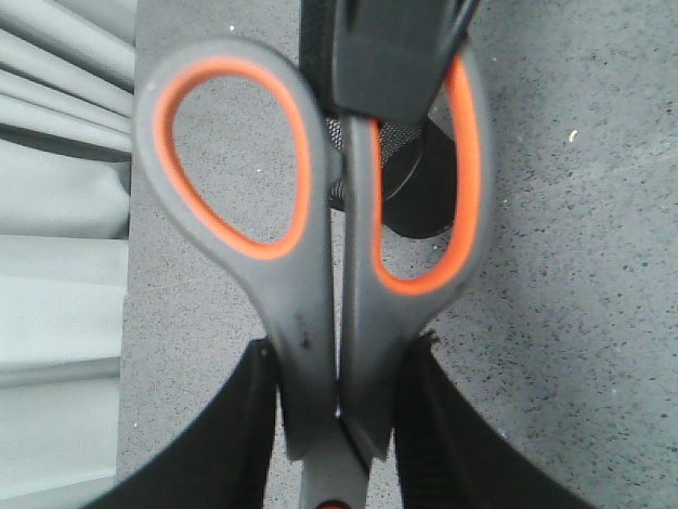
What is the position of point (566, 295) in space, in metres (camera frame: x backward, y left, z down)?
(-0.343, -0.145, 0.026)

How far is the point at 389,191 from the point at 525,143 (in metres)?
0.11

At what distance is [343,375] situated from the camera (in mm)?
124

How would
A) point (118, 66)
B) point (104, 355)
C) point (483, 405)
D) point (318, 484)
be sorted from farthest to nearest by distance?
point (118, 66) → point (104, 355) → point (483, 405) → point (318, 484)

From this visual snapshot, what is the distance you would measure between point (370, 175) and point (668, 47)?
0.32 m

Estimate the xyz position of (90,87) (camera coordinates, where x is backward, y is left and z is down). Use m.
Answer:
(-0.595, 0.277, -0.187)

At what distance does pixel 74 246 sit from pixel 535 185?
0.44 metres

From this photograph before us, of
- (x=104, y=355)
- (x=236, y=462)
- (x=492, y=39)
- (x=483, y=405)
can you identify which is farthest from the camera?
(x=104, y=355)

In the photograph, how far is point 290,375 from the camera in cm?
11.8

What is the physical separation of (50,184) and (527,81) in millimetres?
480

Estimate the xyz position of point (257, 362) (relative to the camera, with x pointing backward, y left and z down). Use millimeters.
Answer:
(-101, 15, 20)

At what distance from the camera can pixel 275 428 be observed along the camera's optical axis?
96 millimetres

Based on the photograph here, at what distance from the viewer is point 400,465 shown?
0.10m

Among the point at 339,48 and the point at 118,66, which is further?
the point at 118,66

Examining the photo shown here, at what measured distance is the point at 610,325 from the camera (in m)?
0.33

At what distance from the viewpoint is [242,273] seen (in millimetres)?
109

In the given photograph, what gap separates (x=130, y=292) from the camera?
1.874 ft

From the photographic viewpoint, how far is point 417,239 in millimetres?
406

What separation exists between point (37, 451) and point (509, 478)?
1.667 feet

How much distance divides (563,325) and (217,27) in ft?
1.56

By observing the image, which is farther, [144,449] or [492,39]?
[144,449]

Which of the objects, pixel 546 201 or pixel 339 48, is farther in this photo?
pixel 546 201

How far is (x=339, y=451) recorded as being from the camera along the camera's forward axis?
0.13 meters
